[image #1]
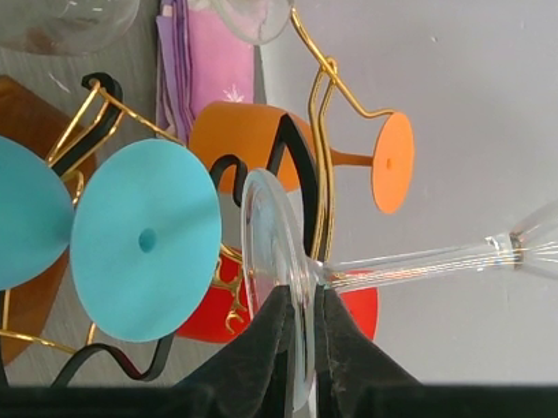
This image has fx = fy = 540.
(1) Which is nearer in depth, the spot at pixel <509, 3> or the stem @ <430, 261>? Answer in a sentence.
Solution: It's the stem @ <430, 261>.
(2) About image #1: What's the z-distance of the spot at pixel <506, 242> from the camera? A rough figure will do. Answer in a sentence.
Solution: Its depth is about 17 cm.
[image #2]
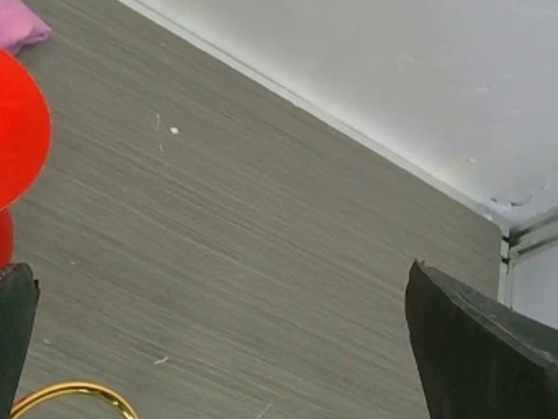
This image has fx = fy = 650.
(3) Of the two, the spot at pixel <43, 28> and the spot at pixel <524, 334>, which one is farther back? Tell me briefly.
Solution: Farther: the spot at pixel <43, 28>
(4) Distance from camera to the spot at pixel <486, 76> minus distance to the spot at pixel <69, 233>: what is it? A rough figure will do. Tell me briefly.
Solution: 14 cm more distance.
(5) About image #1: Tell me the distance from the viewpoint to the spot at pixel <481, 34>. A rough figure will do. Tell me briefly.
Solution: Roughly 62 cm from the viewpoint.
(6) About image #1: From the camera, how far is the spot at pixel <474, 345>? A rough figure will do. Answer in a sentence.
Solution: I'd say 77 cm.
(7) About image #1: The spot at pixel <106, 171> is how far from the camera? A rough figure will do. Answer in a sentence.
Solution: The camera is 18 cm from the spot at pixel <106, 171>.
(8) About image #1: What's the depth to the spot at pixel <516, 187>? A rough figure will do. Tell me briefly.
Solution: Depth: 66 cm.
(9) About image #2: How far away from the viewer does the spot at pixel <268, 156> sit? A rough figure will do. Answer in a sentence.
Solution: It's about 63 cm away.
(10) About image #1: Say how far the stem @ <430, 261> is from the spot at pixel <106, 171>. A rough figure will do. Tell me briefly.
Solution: Approximately 11 cm.
